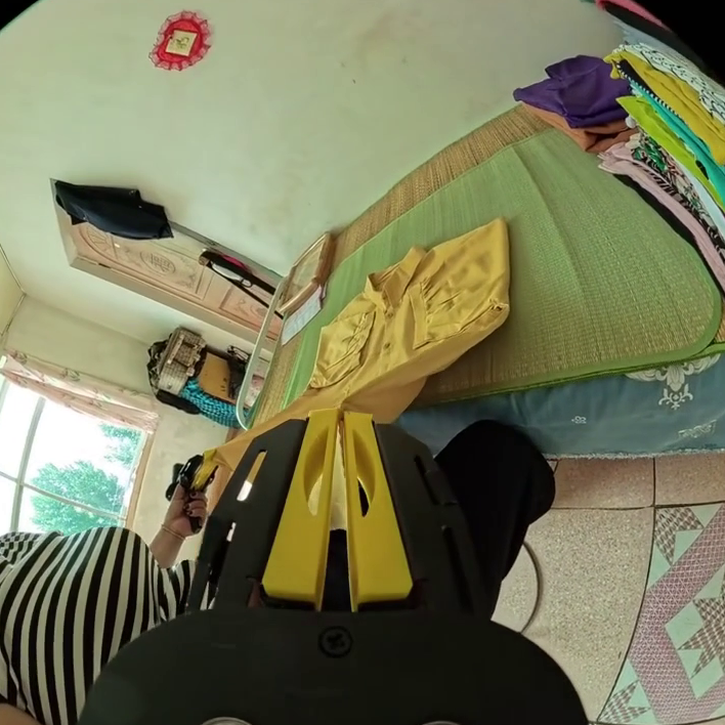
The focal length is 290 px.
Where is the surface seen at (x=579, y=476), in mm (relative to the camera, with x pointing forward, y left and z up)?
(617, -599, -274)

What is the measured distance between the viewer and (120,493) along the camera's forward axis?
1.93m

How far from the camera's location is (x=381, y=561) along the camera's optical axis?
0.06 meters

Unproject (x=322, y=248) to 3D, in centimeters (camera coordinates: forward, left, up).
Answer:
(116.9, 16.0, 48.1)

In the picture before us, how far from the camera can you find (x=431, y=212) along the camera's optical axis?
0.75 metres

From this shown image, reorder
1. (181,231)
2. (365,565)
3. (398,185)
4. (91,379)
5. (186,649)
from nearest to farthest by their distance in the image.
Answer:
(186,649), (365,565), (398,185), (181,231), (91,379)

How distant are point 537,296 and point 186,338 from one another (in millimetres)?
2374

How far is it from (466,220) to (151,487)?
3.02 meters

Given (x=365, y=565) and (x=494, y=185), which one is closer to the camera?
(x=365, y=565)

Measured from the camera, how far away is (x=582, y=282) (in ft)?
1.15

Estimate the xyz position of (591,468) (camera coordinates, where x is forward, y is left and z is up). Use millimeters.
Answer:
(600, -623, -245)

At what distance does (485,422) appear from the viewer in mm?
407

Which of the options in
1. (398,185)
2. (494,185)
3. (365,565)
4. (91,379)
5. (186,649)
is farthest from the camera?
(91,379)

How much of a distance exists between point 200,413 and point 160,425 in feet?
1.44

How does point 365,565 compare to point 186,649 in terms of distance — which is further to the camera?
point 365,565

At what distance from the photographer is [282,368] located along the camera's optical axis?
1098 mm

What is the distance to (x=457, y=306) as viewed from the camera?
501 millimetres

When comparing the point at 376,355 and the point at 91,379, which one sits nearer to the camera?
the point at 376,355

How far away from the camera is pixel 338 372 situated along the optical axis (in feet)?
2.34

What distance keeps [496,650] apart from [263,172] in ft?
4.45

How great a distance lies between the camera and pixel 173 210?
1167mm

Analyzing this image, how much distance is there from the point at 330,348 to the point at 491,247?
1.655 ft

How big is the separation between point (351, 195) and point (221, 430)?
2458 millimetres
